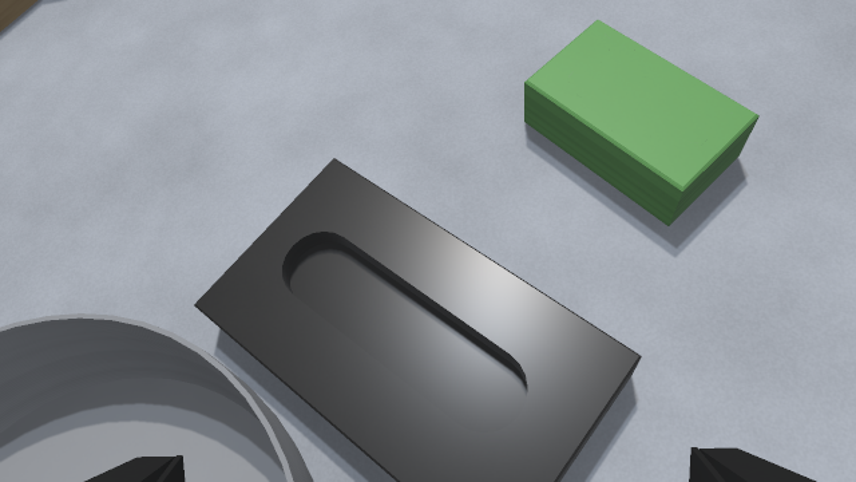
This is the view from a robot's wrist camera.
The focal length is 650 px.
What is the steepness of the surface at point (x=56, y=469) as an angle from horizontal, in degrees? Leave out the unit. 0
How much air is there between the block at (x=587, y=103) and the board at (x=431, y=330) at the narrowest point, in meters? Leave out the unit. 0.039
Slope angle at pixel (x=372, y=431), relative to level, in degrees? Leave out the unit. 0
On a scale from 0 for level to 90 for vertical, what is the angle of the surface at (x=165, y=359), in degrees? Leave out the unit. 77
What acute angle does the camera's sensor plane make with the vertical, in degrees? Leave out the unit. 62
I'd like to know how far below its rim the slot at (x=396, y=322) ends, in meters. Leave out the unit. 0.006
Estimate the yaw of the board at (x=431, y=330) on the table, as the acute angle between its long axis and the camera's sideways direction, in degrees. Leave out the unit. 39
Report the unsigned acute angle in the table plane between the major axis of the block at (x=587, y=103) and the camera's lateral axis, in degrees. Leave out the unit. 47
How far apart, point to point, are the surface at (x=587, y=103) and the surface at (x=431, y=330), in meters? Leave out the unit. 0.071
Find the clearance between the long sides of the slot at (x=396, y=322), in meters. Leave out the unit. 0.019
